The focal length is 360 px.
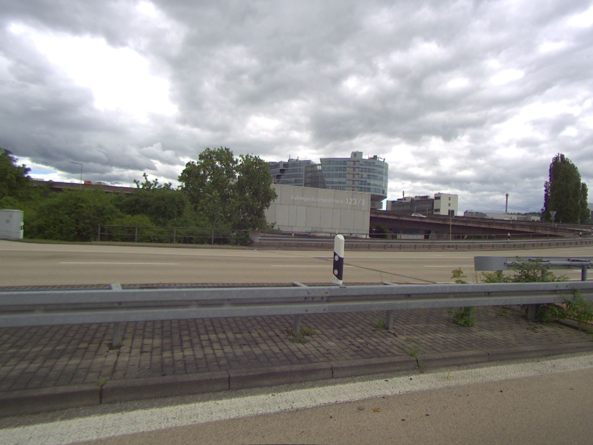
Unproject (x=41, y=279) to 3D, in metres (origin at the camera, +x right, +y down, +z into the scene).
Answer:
(-5.15, 1.09, 7.23)

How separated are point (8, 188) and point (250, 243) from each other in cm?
2358

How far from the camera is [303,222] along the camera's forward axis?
79587mm

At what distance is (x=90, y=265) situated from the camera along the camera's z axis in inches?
365

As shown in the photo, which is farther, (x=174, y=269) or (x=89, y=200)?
(x=89, y=200)

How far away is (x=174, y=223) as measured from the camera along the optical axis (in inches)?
1016

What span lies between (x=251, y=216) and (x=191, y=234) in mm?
32096

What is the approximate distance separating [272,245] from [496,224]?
71455 mm

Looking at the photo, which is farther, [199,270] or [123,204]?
[123,204]

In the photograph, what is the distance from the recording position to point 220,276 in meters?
8.74

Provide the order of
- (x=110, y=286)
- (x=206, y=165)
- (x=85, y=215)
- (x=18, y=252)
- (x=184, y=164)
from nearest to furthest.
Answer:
(x=110, y=286) → (x=18, y=252) → (x=85, y=215) → (x=184, y=164) → (x=206, y=165)

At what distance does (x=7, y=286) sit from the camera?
5776 mm

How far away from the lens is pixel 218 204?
176 ft

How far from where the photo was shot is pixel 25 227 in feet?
80.2

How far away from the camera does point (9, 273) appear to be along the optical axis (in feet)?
25.1

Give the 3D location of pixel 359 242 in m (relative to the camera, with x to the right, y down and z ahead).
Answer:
(4.65, 1.43, 27.26)

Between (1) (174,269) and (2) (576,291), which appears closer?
(2) (576,291)

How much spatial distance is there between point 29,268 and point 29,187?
32.5m

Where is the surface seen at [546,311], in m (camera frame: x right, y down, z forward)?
(3.84, 1.32, 5.72)

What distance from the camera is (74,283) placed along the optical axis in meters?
6.83

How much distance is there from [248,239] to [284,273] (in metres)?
15.0

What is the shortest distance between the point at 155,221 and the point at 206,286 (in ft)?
69.2

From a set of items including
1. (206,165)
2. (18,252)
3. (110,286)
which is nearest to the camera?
(110,286)
